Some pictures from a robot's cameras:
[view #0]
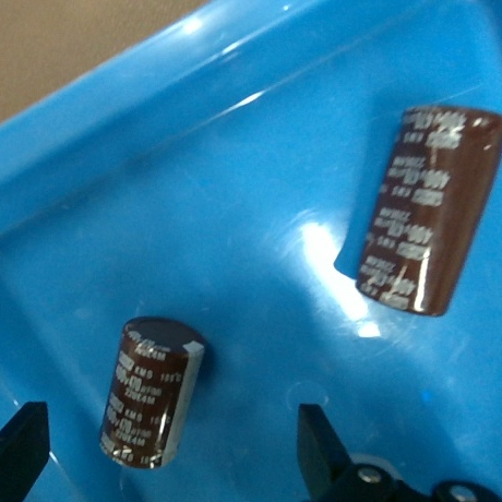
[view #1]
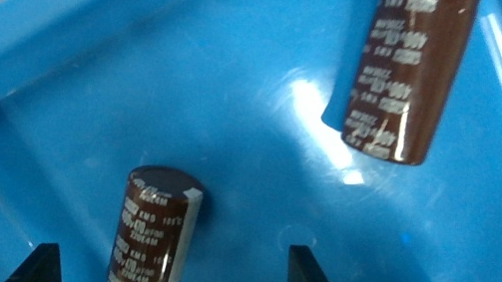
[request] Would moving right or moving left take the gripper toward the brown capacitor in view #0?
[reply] right
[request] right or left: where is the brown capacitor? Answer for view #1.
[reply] right
